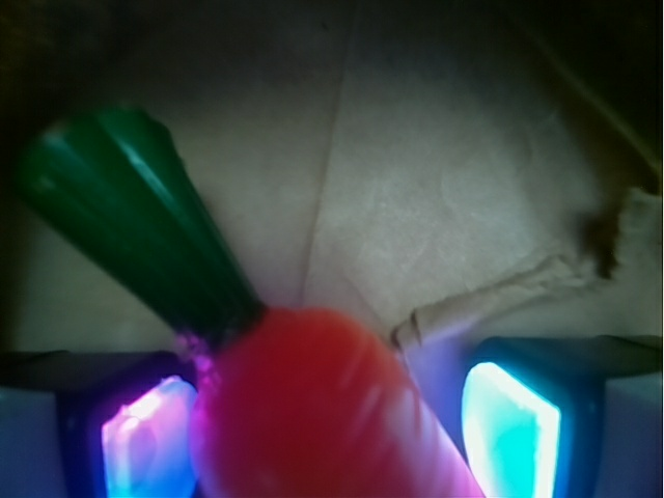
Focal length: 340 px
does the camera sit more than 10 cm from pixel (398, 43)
No.
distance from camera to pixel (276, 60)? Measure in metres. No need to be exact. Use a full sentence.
Pixel (276, 60) has a depth from the camera of 0.07 m.
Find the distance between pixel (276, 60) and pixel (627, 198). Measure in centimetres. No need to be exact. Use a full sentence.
The Euclidean distance from pixel (276, 60) to pixel (627, 198) measures 9 cm.
